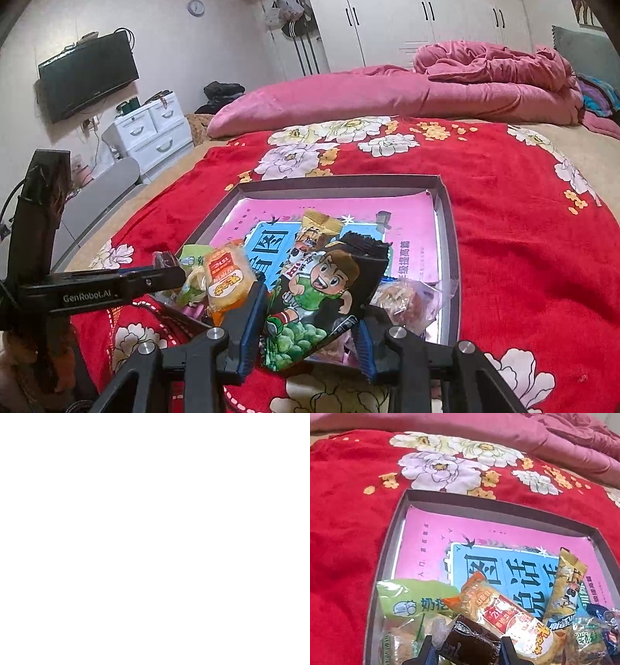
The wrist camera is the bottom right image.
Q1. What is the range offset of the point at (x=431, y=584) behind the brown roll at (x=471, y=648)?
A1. 87 mm.

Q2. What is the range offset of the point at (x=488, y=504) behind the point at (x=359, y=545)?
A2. 75 mm.

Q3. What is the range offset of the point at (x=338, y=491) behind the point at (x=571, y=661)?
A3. 124 mm.

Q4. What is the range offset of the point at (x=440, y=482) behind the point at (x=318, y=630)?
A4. 202 mm.

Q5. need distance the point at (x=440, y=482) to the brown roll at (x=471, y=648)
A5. 292 mm.

